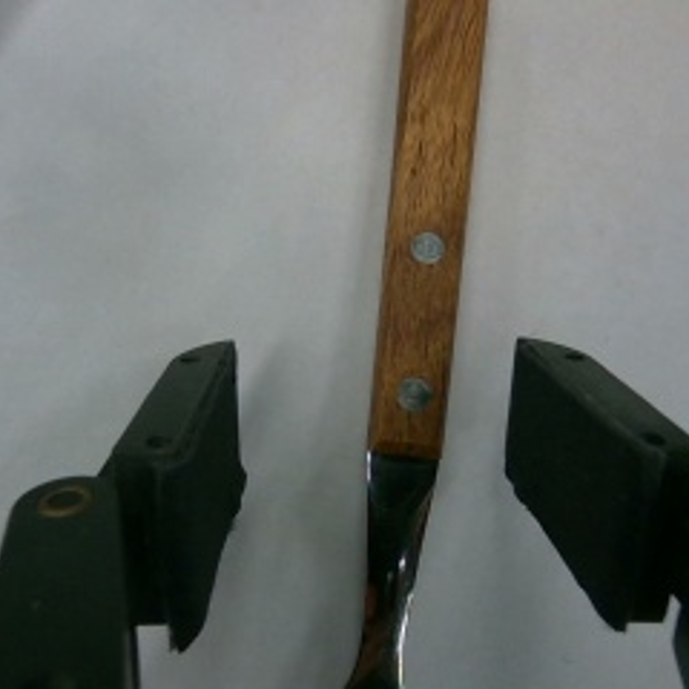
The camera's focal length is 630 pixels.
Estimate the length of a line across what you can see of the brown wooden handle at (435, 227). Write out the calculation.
True size ≈ 1.4 cm
Edges: (388, 223), (462, 230)
Size in pixels = √((462 - 388)² + (230 - 223)²) = 74 px
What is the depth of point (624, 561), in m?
0.071
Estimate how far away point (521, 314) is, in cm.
12.3
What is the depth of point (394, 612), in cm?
9.4
